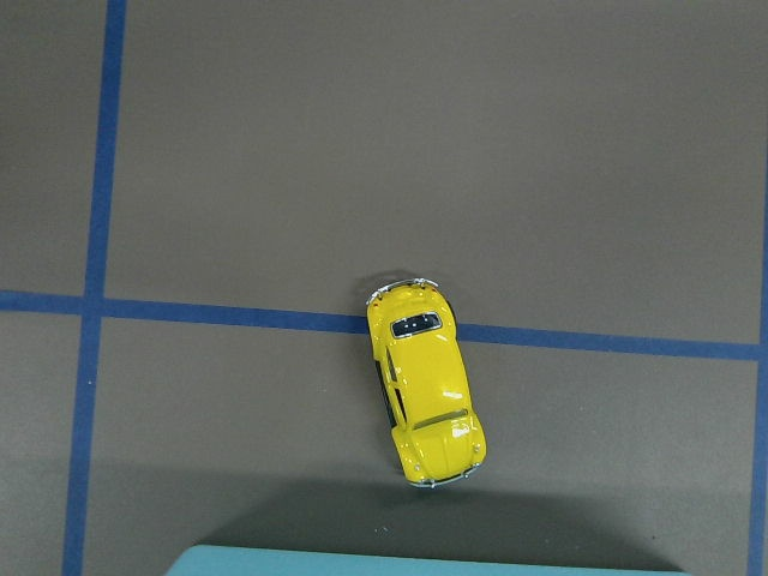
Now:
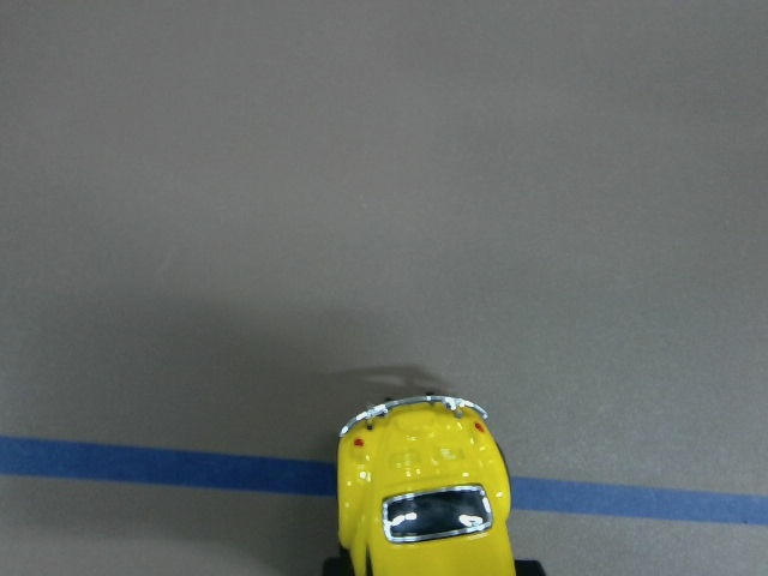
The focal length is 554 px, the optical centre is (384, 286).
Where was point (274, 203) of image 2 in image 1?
[342, 191]
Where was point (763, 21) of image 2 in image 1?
[590, 82]
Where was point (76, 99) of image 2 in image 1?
[249, 147]
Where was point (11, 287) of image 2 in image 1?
[223, 236]
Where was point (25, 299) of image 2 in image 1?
[229, 242]
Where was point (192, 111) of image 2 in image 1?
[302, 149]
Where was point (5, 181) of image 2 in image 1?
[218, 187]
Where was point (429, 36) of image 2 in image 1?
[413, 105]
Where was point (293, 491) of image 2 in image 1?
[359, 332]
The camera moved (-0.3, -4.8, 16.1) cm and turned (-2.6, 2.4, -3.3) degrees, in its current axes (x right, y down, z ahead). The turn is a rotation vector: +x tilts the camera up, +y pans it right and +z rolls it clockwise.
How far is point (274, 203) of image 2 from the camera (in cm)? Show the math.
Same point in image 1: (342, 191)
Lens distortion: small
With the camera's turn undone = (342, 191) rotated by (2.6, -2.4, 3.3) degrees = (324, 162)
Shift in x = 324 - 274 = 50 px
Pixels from centre = 324 - 384 = -60 px
Depth = (focal length * move right - pixels from centre * move ahead) / shift = (554 * (-0.3) - (-60) * 16.1) / 50 = (-166.2 - (-966)) / 50 = 799.8 / 50 = 16.0 cm
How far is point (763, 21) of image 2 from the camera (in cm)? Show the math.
Same point in image 1: (590, 82)
Lens distortion: small
With the camera's turn undone = (590, 82) rotated by (2.6, -2.4, 3.3) degrees = (579, 68)
Shift in x = 579 - 763 = -184 px
Pixels from centre = 579 - 384 = 195 px
Depth = (focal length * move right - pixels from centre * move ahead) / shift = (554 * (-0.3) - 195 * 16.1) / (-184) = (-166.2 - 3139.5) / (-184) = -3305.7 / (-184) = 18.0 cm
